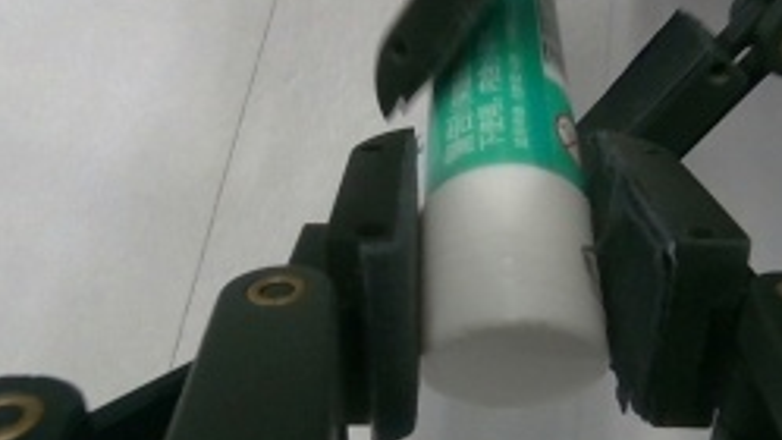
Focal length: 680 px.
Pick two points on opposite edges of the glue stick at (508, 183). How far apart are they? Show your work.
Actual size ≈ 2.0 cm
Endpoints: (428, 194), (578, 175)
Apparent size = √((578 - 428)² + (194 - 175)²) = 151 px
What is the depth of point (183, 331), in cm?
15.0
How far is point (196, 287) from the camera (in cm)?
15.3
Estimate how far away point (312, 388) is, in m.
0.062
